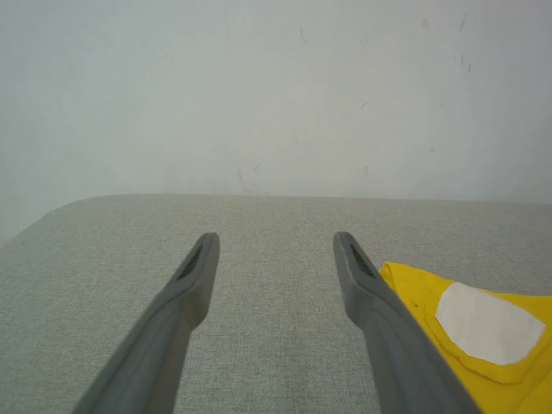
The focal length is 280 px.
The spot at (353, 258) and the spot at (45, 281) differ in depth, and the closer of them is the spot at (353, 258).
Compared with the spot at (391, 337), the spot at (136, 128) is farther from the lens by 20 in.
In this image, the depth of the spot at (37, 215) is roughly 27 in.
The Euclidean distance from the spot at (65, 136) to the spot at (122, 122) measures 5 in.
